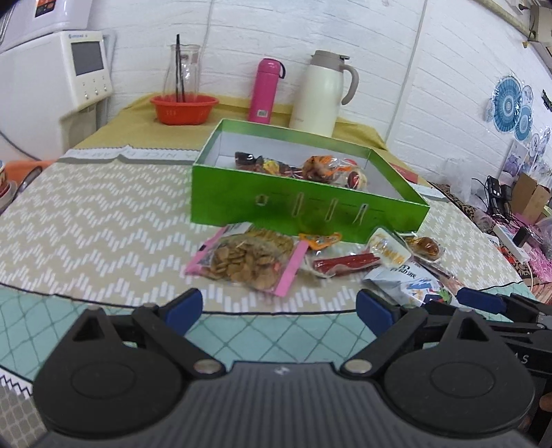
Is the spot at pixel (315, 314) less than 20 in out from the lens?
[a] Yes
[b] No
a
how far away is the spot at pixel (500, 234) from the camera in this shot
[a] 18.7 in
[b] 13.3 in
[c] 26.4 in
c
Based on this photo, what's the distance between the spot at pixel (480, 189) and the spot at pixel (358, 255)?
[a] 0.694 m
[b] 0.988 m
b
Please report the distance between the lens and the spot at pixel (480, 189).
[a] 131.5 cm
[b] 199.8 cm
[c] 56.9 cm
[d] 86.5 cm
d
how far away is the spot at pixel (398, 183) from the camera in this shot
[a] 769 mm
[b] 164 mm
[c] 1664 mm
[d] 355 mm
d
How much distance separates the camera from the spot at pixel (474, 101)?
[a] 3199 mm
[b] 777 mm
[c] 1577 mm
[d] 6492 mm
b
